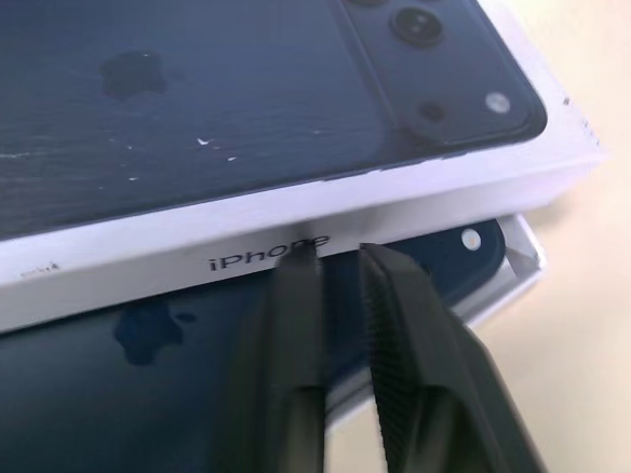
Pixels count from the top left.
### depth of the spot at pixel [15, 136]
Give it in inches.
Approximately 3.3 inches.

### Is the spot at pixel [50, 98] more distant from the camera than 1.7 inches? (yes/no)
Yes

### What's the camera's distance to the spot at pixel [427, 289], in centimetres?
I'd say 7.4 centimetres.

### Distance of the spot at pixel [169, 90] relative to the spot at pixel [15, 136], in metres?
It's about 0.033 metres.

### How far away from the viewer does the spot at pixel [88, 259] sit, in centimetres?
Approximately 7.7 centimetres.

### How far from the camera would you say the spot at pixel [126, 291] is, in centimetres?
About 9.0 centimetres from the camera.

